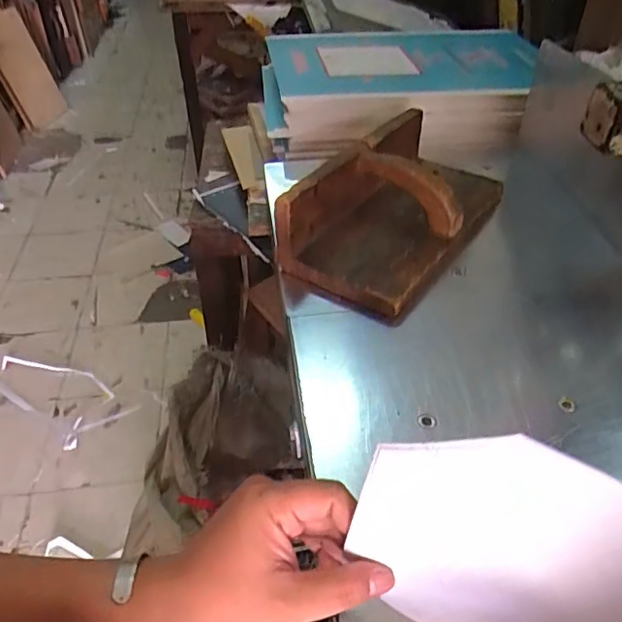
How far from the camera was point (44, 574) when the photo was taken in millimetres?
332

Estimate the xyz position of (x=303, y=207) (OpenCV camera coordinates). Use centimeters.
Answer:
(-0.8, -11.4, 60.1)

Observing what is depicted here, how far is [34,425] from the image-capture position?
1449mm

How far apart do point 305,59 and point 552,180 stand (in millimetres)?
489

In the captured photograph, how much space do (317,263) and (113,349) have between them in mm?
1169

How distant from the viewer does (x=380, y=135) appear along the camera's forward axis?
0.695 m

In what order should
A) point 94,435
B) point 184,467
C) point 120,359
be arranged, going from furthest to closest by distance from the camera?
point 120,359 → point 94,435 → point 184,467

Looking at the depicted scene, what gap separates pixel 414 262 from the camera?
24.12 inches

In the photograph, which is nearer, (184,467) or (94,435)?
(184,467)

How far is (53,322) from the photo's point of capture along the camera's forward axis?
1738 millimetres

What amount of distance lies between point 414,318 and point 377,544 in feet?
1.047

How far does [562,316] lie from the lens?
757 mm

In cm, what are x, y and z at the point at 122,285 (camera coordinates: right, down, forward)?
(-65.4, -8.9, 188.2)

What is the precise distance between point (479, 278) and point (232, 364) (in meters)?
0.498

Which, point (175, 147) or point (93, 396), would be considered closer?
point (93, 396)

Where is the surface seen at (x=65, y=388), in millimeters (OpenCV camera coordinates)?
(-687, 215, 1517)

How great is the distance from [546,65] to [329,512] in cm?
71.2

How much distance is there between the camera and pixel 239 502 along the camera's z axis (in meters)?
0.316

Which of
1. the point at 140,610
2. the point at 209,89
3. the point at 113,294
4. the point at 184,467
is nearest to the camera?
the point at 140,610

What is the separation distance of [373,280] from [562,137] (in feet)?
1.308

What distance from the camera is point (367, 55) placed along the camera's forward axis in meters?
1.003

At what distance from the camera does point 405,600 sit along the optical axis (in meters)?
0.332

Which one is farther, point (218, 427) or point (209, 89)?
point (209, 89)
